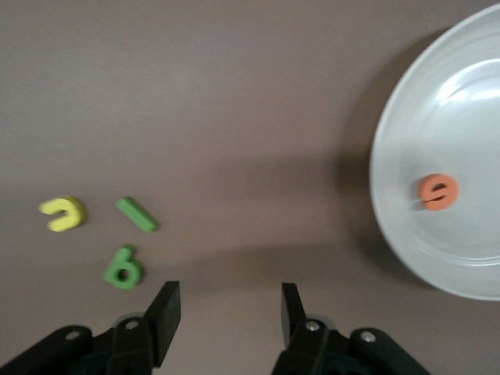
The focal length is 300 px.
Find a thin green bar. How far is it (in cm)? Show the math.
Location: (130, 208)
Edge pixels: (120, 199), (154, 230)
Span in the image = √((154 - 120)² + (230 - 199)²) = 46 px
Actual span ≈ 3.3 cm
Distance from the camera = focal length × actual span / span in the image = 300 × 3.3 / 46 = 21.5 cm
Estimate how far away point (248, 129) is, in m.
0.22
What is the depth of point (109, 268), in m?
0.23
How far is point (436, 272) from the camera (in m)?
0.22
